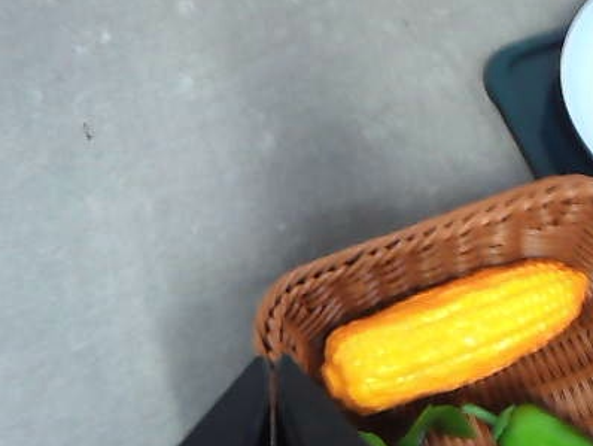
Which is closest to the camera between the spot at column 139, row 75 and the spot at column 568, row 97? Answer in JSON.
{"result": "spot at column 568, row 97"}
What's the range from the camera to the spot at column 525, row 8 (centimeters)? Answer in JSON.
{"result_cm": 47.5}
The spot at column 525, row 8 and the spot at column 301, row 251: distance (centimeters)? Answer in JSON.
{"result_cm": 23.6}
